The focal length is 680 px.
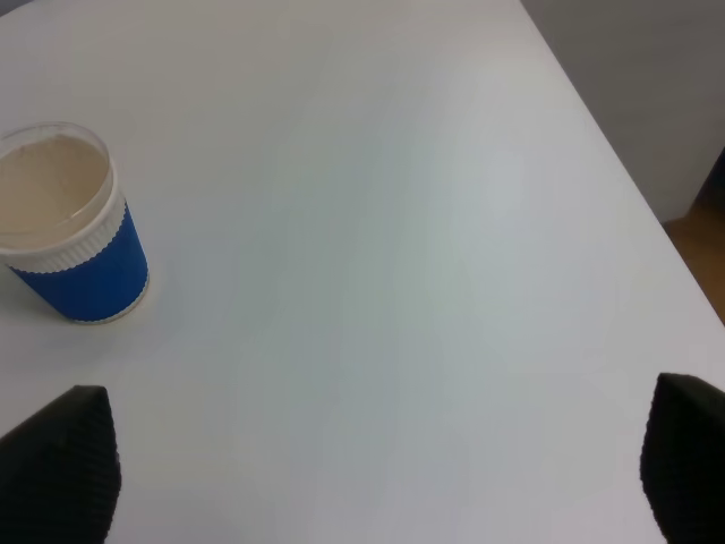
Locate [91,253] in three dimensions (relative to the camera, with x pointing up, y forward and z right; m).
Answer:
(0.012, 0.351, -0.137)

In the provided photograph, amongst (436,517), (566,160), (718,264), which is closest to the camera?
(436,517)

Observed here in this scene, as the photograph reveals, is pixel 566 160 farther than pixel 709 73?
No

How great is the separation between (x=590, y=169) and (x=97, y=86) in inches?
14.89

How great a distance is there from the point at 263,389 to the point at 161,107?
0.851ft

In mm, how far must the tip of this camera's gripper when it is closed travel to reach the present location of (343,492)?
239

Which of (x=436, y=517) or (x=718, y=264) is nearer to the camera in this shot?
(x=436, y=517)

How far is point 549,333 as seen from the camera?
1.302ft

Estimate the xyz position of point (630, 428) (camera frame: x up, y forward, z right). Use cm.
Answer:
(-8.0, 36.1, 14.2)

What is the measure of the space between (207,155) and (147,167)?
0.139ft

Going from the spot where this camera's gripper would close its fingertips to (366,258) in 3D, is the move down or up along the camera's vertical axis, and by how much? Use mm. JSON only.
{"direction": "up", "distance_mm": 41}

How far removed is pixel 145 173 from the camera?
1.581ft

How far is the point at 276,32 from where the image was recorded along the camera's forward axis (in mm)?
578

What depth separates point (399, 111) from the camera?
51.5 centimetres

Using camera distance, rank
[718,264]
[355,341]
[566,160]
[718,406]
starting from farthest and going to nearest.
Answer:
[718,264] → [566,160] → [355,341] → [718,406]

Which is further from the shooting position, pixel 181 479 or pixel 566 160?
pixel 566 160

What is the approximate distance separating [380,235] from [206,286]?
0.115m

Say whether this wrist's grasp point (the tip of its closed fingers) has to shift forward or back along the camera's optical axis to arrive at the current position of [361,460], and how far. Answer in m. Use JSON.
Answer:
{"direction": "forward", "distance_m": 0.234}

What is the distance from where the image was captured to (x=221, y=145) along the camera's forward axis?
49.7 cm

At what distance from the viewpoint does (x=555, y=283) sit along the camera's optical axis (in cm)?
41.7

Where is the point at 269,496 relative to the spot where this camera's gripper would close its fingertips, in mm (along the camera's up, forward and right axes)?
(-80, 225, -50)

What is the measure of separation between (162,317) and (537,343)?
0.725 feet

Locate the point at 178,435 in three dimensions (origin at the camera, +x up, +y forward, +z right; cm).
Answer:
(-8.5, 36.5, -9.7)

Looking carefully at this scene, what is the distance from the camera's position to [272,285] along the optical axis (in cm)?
42.2

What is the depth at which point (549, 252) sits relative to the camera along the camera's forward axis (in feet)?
1.418

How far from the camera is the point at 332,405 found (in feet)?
1.224

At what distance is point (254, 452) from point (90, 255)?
13.2 centimetres
